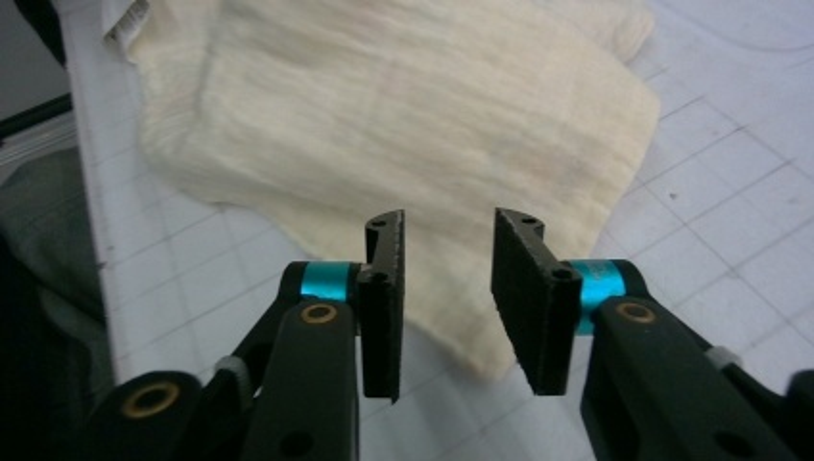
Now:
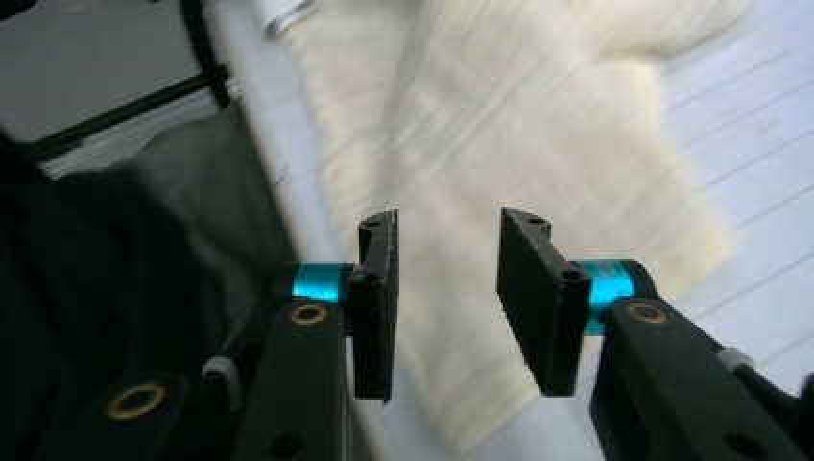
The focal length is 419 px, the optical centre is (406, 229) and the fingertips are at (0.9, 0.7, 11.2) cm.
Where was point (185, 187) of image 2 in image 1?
[44, 235]
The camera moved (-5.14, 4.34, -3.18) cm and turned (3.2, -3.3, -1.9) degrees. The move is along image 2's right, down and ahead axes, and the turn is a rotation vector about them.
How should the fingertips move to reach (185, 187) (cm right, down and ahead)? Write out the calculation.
In image 1: (44, 235)
Lens distortion: small
Corrected for the turn = (44, 235) rotated by (-3.2, 3.3, 1.9) degrees = (83, 247)
Disparity in x = 83 - 185 = -102 px
Pixels from centre = 83 - 406 = -323 px
Depth = (focal length * move right - pixels from centre * move ahead) / disparity = (419 * (-5.14) - (-323) * (-3.18)) / (-102) = (-2153.66 - 1027.14) / (-102) = -3180.8 / (-102) = 31.2 cm
Right of the camera: about -16.6 cm
Down from the camera: about -3.2 cm
From the fingertips = (right, down, depth) - fingertips = (-16.6, -3.2, 31.2) - (0.9, 0.7, 11.2) = (-17.5, -3.9, 20.0) cm
If I closed now, would that point be between the fingertips? no
